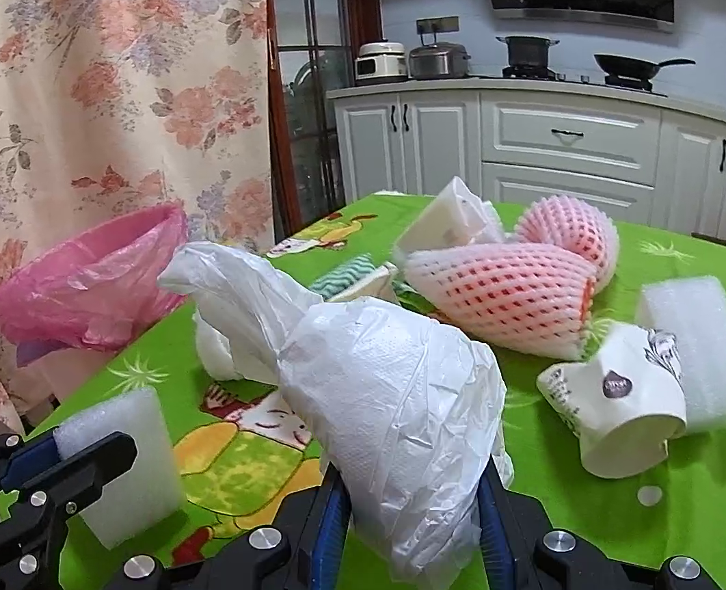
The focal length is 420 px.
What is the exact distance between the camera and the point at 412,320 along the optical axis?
0.116 metres

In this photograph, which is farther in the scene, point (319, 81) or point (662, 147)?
point (319, 81)

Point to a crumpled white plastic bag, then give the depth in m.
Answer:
[387,398], 0.096 m

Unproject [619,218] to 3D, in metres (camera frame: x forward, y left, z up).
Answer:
(1.459, -1.015, 0.345)

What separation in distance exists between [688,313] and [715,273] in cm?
23.4

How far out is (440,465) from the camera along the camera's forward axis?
90 millimetres

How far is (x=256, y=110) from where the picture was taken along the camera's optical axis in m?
0.764

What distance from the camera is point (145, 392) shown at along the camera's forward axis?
15.7 cm

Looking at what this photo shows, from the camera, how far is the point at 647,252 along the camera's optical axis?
361mm

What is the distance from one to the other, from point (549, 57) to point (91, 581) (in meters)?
2.368

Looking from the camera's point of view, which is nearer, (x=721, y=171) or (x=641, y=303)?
(x=641, y=303)

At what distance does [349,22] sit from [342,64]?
0.281 metres

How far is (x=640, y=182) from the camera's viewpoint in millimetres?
1346

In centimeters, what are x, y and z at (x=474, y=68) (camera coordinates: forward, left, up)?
(201.5, -56.3, 126.5)

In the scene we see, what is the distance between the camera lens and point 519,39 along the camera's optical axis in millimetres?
1562

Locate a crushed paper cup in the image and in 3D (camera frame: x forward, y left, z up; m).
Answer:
(619, 405), at (0.136, -0.098, -0.040)

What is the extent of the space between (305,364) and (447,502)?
0.049 metres

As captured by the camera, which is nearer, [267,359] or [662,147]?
[267,359]

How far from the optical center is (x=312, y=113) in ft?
7.243
